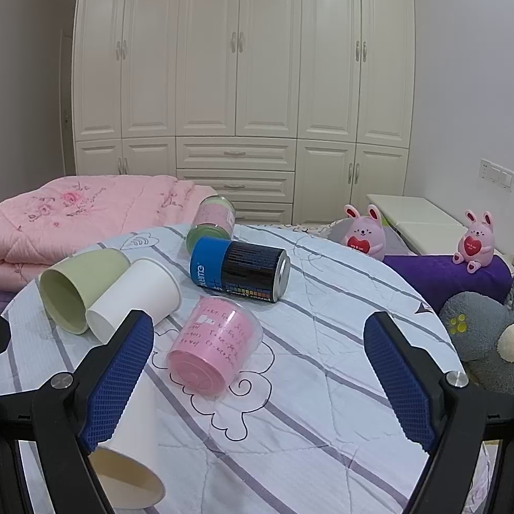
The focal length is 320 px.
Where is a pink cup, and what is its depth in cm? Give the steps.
Position in the image: (220, 334)
Edges: (183, 328), (243, 364)
Apparent size = √((243 - 183)² + (364 - 328)²) = 70 px
Real size ≈ 5.6 cm
Depth = focal length × real size / apparent size = 320 × 5.6 / 70 = 25.6 cm
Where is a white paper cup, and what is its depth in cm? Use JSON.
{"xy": [148, 287], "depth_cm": 30.0}
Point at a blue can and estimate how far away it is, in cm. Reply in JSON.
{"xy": [238, 268], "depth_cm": 36.3}
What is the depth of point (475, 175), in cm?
124.2
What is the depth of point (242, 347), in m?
0.253
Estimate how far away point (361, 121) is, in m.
1.938
